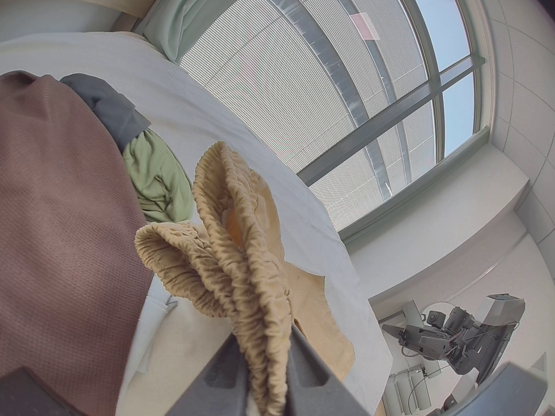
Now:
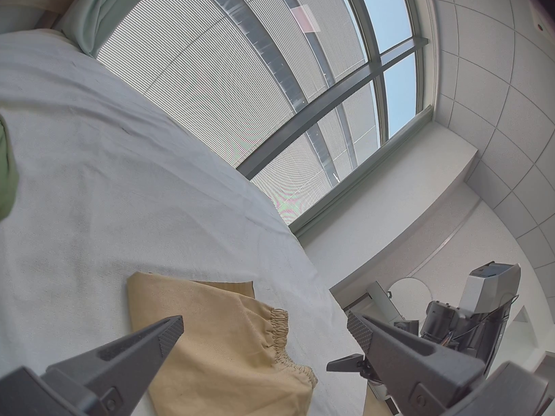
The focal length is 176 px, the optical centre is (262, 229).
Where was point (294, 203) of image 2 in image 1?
[345, 212]
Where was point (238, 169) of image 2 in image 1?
[299, 175]
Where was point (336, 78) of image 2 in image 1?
[396, 95]
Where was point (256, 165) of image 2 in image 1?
[316, 174]
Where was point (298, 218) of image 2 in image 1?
[347, 226]
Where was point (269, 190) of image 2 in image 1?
[323, 198]
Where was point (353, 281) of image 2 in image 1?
[391, 296]
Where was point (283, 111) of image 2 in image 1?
[345, 124]
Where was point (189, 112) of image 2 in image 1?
[261, 121]
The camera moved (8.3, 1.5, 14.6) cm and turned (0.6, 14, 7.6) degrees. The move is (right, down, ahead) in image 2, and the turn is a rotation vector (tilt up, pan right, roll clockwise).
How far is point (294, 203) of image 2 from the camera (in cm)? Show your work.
In image 1: (345, 212)
Lens distortion: too large to triangulate
Estimated depth ≈ 200.1 cm
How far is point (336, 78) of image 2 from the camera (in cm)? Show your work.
In image 1: (396, 95)
Lens distortion: too large to triangulate
Estimated depth ≈ 114.9 cm
